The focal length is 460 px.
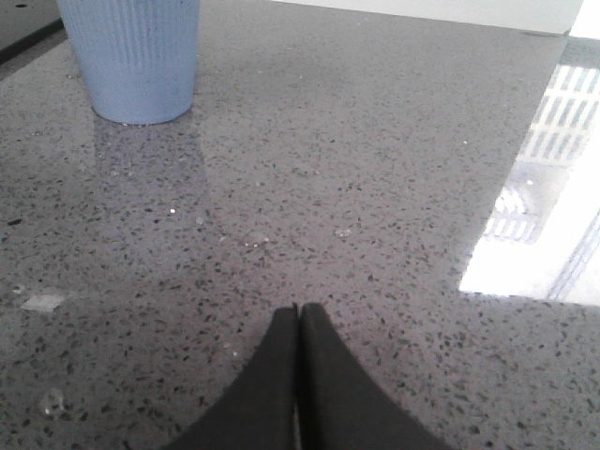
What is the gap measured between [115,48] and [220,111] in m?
0.076

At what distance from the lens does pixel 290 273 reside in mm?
187

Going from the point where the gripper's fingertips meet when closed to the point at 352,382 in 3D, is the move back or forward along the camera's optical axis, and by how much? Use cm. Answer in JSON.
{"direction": "back", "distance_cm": 3.8}

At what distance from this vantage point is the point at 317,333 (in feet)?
0.316

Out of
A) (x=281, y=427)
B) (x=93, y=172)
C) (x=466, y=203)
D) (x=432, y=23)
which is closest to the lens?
(x=281, y=427)

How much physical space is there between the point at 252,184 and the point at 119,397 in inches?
4.63

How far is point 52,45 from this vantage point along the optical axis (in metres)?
0.323

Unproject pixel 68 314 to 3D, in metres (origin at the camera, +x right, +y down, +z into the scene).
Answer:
(-0.078, 0.034, 0.159)

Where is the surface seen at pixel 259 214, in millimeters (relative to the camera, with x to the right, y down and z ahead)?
(-17, 0, 212)

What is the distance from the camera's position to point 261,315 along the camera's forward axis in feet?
0.554

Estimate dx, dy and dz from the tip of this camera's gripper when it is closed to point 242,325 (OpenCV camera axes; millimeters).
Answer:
(-22, 8, 48)

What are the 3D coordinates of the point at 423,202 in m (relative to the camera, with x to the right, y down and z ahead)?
(0.065, -0.006, 0.238)

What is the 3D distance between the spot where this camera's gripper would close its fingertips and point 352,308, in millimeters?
64

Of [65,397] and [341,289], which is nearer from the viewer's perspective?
[65,397]

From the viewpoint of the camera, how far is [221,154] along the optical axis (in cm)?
24.5

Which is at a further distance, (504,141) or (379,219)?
(504,141)

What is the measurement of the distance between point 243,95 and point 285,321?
226mm

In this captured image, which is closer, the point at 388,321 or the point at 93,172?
the point at 388,321

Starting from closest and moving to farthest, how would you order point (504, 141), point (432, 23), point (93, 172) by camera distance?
1. point (93, 172)
2. point (504, 141)
3. point (432, 23)

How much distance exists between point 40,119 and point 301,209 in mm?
149

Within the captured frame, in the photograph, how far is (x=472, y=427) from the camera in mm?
147

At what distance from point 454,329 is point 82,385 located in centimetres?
13.0

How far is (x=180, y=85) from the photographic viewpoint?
0.811ft

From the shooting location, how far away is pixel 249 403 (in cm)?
7.2

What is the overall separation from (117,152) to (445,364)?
0.180 m

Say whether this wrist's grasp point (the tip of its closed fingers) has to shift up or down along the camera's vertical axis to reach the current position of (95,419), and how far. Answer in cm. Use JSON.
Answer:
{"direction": "down", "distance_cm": 2.7}

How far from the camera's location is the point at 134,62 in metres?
0.222
